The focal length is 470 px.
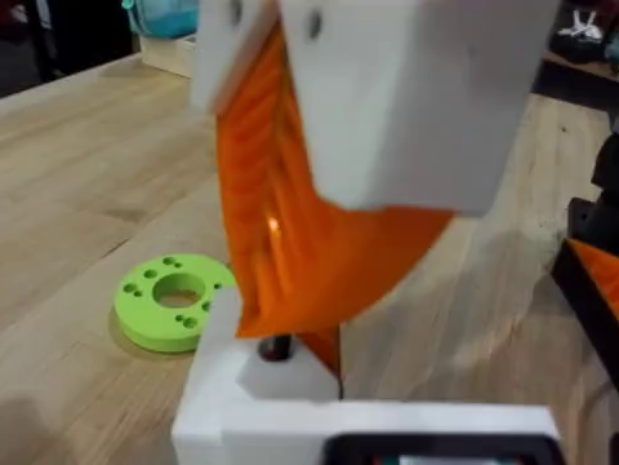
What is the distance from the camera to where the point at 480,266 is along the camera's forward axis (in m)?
0.450

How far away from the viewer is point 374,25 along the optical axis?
0.073m

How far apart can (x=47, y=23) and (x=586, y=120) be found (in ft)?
8.573

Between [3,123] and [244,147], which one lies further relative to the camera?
[3,123]

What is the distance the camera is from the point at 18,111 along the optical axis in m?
0.599

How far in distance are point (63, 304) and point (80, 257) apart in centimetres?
5.3

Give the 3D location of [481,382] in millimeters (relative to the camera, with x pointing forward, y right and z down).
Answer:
(343, 129, 112)

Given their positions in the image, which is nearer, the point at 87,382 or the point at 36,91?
the point at 87,382

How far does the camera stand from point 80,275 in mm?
389

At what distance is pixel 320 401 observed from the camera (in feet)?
0.367

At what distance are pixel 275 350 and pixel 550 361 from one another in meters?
0.321

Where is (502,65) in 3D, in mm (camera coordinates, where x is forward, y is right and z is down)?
(76, 32, -28)

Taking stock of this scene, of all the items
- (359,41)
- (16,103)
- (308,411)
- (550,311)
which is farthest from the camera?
(16,103)

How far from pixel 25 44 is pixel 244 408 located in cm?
354.6

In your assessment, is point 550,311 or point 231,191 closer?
point 231,191

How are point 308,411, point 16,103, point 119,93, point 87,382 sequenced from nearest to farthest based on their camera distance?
point 308,411 < point 87,382 < point 16,103 < point 119,93

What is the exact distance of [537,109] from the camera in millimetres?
814

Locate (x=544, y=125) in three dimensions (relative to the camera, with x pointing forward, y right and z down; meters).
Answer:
(0.752, 0.386, -0.174)

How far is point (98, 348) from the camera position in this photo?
33.5cm

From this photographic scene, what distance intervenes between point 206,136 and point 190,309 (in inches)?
12.31

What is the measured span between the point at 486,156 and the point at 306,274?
44mm

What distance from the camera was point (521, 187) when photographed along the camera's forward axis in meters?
0.584

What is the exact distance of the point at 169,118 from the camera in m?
0.631
